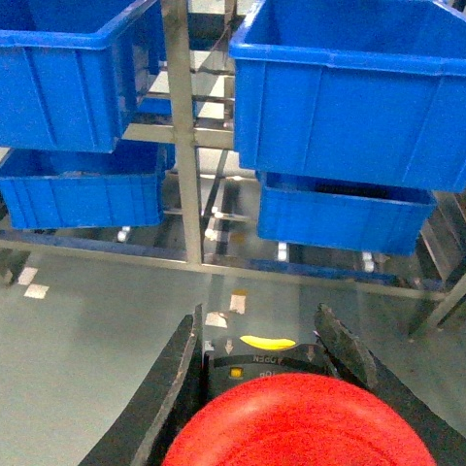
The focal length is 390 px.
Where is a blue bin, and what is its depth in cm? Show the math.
Location: (304, 211)
Endpoints: (261, 206), (423, 224)
Apparent size = sqrt((423 - 261)**2 + (224 - 206)**2) = 163 px
True size ~ 40.7 cm
Distance from the camera = focal length * true size / apparent size = 390 * 40.7 / 163 = 97.4 cm
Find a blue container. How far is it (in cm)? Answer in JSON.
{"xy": [392, 92], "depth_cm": 46.0}
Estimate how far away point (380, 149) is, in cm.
51.3
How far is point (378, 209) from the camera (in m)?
0.96
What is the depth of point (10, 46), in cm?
48.1
